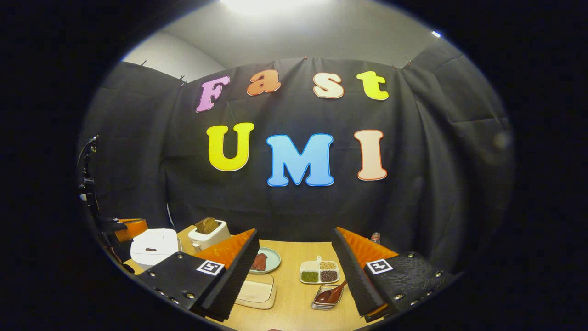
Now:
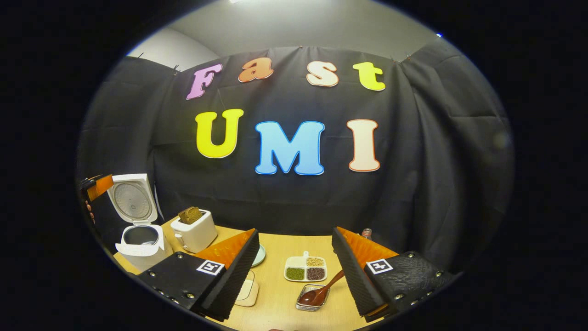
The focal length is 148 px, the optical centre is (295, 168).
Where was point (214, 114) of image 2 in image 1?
[225, 127]
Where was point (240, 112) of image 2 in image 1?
[251, 126]
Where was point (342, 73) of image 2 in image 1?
[347, 83]
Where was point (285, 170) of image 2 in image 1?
[297, 182]
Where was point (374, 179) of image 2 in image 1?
[381, 186]
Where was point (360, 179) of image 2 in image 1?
[368, 188]
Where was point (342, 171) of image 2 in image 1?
[351, 181]
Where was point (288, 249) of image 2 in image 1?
[302, 255]
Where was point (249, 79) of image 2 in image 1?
[257, 92]
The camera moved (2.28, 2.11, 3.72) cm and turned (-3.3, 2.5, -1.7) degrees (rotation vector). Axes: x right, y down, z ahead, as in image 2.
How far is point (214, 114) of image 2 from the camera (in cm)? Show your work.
Same point in image 1: (225, 127)
Lens distortion: too large to triangulate
Depth by eye ≈ 67.4 cm
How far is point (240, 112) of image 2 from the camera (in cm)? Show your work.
Same point in image 1: (251, 126)
Lens distortion: too large to triangulate
Depth by eye ≈ 67.6 cm
